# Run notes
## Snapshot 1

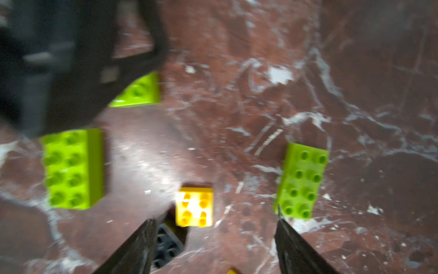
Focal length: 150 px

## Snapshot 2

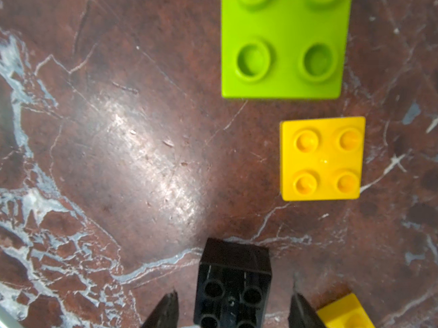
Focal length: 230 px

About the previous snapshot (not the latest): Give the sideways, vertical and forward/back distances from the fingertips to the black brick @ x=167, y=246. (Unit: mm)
left by 42, down by 54, forward by 18
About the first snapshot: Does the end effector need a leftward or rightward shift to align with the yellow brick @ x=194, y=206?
left
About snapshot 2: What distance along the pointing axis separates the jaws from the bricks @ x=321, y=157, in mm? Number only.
24
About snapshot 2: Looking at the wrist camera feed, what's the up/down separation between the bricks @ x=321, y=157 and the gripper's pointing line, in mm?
up by 51
